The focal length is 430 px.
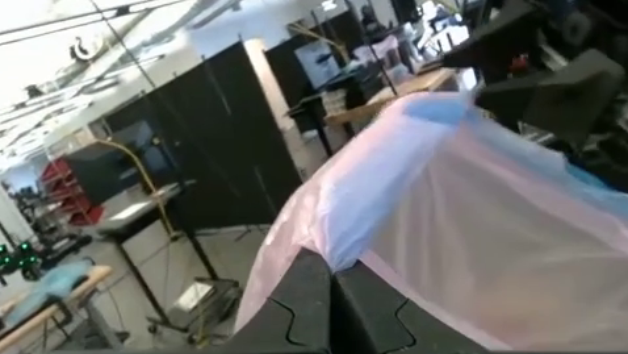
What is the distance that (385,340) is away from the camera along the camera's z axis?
0.062 m

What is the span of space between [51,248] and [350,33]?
10.500ft

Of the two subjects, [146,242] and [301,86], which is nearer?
[146,242]

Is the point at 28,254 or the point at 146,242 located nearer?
the point at 28,254

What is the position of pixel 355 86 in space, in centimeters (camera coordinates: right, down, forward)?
(25.7, -57.1, 272.2)

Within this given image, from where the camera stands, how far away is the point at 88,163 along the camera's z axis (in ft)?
8.743

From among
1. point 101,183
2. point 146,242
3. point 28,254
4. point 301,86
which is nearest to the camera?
point 28,254

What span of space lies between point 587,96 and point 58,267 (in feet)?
8.789

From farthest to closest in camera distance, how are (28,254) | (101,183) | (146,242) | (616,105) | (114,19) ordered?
(114,19) > (146,242) > (101,183) > (28,254) > (616,105)

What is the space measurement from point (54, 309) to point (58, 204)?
1.253 m

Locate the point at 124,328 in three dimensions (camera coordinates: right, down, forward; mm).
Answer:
(-1382, 1098, 2983)

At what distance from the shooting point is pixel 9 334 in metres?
1.965

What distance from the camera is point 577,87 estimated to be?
26.8 cm

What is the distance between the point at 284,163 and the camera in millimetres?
3616

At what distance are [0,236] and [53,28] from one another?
65.46 inches

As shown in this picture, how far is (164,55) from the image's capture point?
402.4 centimetres

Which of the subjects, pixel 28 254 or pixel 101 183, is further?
pixel 101 183

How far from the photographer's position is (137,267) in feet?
10.110

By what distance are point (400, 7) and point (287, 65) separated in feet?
5.178

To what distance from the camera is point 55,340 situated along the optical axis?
2.377 meters

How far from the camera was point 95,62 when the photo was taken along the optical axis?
11.783ft

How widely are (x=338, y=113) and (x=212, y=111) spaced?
1.355 meters

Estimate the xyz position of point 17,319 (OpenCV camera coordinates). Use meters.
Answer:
(-1.492, 0.714, 2.033)
